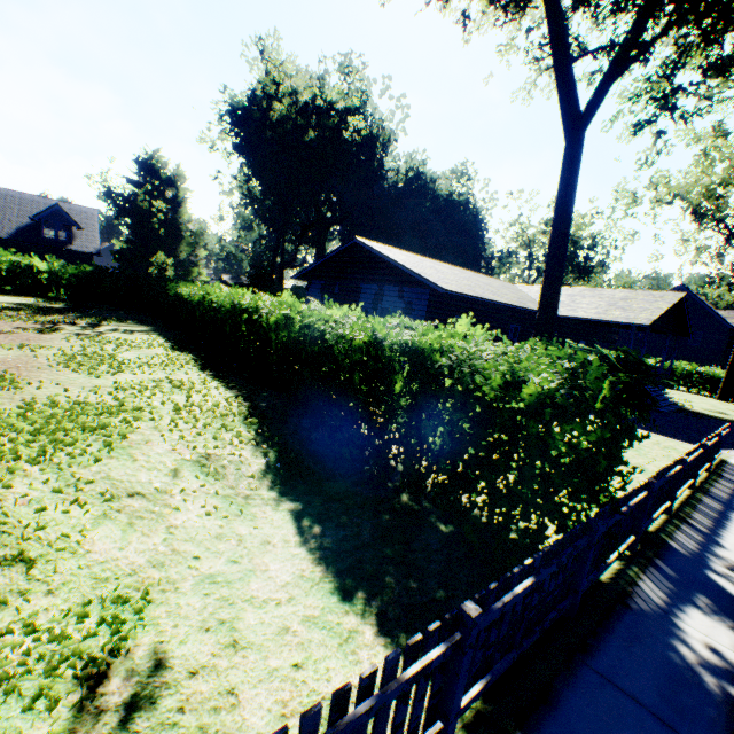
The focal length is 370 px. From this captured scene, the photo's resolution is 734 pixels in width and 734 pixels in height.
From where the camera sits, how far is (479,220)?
54.9 metres

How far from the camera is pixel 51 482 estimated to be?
4629 millimetres

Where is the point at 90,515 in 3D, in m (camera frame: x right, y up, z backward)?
(-3.35, -1.80, -4.45)

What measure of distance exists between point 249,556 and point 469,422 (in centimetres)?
349

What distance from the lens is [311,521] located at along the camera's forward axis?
5637 mm

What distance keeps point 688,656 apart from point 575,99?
1353 centimetres

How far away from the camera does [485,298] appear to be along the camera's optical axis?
1609cm

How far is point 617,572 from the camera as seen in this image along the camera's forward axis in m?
5.43

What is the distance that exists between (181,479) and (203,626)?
2.30 m

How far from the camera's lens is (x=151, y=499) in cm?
499

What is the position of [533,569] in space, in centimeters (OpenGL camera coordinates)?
(159, -192, -349)

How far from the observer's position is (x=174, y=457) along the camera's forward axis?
19.0ft

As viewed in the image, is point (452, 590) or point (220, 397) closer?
point (452, 590)

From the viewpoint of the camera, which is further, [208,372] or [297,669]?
[208,372]

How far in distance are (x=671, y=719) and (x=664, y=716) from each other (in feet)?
0.17

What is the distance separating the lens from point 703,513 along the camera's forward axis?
785 cm

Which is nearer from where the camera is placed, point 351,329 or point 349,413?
point 351,329

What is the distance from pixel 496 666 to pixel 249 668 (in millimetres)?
2262

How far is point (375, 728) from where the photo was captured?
7.56ft

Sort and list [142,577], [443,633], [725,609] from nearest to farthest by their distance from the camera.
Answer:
1. [443,633]
2. [142,577]
3. [725,609]

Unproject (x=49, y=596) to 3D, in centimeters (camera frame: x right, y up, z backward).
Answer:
(-315, -228, -364)

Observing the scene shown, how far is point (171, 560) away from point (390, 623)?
8.71 ft

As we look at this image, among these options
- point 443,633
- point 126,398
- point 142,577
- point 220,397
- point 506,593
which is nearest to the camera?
point 443,633
